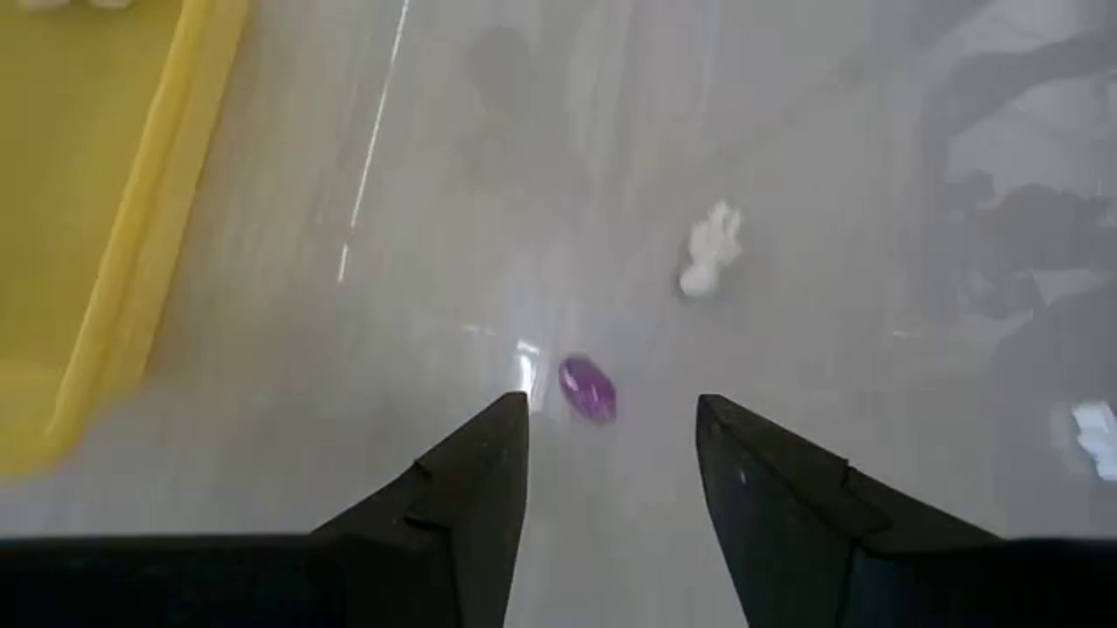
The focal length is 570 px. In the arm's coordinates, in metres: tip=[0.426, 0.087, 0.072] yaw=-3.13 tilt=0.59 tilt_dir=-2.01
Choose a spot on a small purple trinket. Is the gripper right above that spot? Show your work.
Small purple trinket: at (587, 386)
Spot straight below the gripper: (530, 419)
Error right in the picture ~ 0.019 m
Error up in the picture ~ 0.011 m
Picture right, in the arm's axes = (cos(yaw), sin(yaw)) = (cos(-3.13), sin(-3.13)) = (-1.000, -0.012)
Picture up, in the arm's axes = (-sin(yaw), cos(yaw)) = (0.012, -1.000)
Move = error right * picture right + error up * picture up = 0.019 * (-1.000, -0.012) + 0.011 * (0.012, -1.000) = (-0.019, -0.011) m
Goal = tip + move = (0.426, 0.087) + (-0.019, -0.011) = (0.407, 0.076) m
Length of the move = sqrt((-0.019)**2 + (-0.011)**2) = 0.022 m
Lined up (within 0.02 m)? 0.022 >= 0.02, so no
